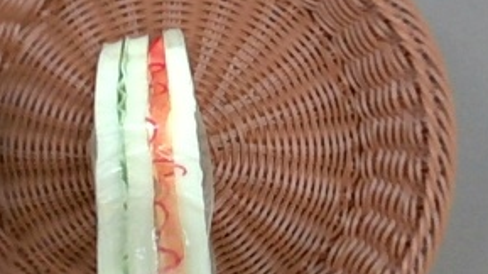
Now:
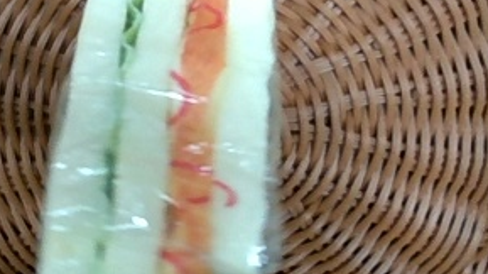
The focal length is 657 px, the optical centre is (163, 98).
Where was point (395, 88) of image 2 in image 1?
[271, 115]
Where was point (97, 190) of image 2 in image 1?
[119, 178]
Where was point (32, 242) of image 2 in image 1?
[77, 237]
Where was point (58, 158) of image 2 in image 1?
[96, 166]
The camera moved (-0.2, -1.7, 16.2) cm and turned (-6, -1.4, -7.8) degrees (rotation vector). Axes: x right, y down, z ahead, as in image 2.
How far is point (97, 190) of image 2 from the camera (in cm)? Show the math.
In image 1: (119, 178)
Lens distortion: small
Without the rotation = (119, 178) rotated by (6, 1.4, 7.8) degrees = (130, 103)
Parallax in y = 103 − 190 = -87 px
Pixels from centre = 103 − 98 = 5 px
Depth = (focal length × move down − pixels from centre × move ahead) ÷ parallax = (657 × (-1.7) − 5 × 16.2) ÷ (-87) = (-1116.9 − 81) ÷ (-87) = -1197.9 ÷ (-87) = 13.8 cm
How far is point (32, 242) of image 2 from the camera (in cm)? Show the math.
In image 1: (77, 237)
Lens distortion: small
Without the rotation = (77, 237) rotated by (6, 1.4, 7.8) degrees = (81, 155)
Parallax in y = 155 − 242 = -87 px
Pixels from centre = 155 − 98 = 57 px
Depth = (focal length × move down − pixels from centre × move ahead) ÷ parallax = (657 × (-1.7) − 57 × 16.2) ÷ (-87) = (-1116.9 − 923.4) ÷ (-87) = -2040.3 ÷ (-87) = 23.5 cm
